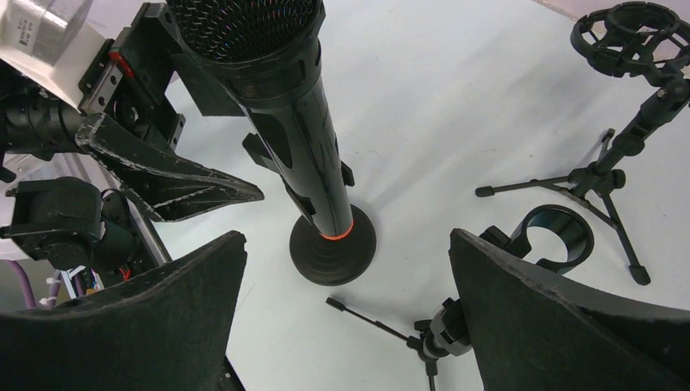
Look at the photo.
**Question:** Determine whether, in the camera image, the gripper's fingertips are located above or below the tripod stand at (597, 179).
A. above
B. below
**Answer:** B

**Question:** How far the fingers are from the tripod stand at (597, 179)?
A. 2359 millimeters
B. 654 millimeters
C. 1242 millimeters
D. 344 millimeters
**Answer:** D

